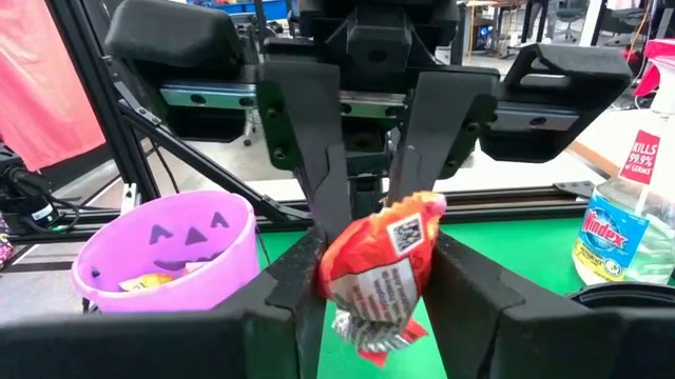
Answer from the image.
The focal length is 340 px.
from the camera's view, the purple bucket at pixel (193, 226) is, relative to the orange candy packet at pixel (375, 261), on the left.
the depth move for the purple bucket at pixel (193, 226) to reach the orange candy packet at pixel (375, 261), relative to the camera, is closer
